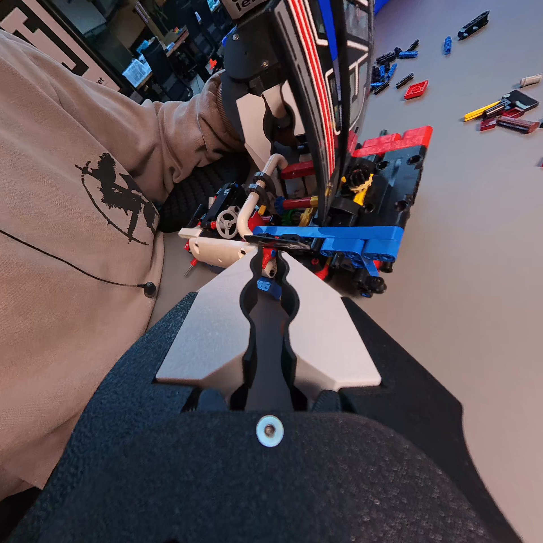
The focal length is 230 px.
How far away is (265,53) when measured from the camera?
0.192m

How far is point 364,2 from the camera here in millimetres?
84

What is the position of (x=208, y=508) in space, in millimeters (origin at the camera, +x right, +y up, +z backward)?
(-11, -41, -40)

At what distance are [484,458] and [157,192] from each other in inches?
18.95

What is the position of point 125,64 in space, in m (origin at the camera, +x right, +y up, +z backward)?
(-2.682, 3.790, -4.174)

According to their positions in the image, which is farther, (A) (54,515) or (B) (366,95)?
(B) (366,95)

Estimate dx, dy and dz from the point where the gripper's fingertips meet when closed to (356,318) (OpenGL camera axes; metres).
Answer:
(0.031, -0.032, 0.069)

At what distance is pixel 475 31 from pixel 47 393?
0.522 m

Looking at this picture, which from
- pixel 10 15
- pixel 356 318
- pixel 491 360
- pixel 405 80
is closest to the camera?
pixel 356 318

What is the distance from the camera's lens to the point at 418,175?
0.393ft

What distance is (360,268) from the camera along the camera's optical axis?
129mm

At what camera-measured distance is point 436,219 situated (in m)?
0.149

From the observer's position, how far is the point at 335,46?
8.0 cm

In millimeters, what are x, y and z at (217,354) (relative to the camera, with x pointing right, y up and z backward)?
(-17, -26, -70)

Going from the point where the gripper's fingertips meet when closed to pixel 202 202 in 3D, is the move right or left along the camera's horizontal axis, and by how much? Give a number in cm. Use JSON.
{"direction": "left", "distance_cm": 9.4}

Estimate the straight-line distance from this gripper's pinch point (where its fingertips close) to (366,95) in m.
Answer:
0.097

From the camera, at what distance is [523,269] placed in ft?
0.372

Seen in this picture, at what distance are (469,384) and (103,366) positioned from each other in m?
0.298

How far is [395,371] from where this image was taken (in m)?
0.066

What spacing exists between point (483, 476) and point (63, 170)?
40.9cm

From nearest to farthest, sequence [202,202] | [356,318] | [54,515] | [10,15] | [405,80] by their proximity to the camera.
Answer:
[54,515] < [356,318] < [405,80] < [202,202] < [10,15]

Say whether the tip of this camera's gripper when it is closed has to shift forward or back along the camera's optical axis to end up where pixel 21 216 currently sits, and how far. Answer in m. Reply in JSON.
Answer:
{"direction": "forward", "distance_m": 0.061}

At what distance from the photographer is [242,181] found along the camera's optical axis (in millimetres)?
316

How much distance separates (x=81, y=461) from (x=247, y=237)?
0.125m

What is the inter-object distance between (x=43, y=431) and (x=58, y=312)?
4.10 inches

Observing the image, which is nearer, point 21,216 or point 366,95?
point 366,95

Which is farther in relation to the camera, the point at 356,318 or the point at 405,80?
the point at 405,80
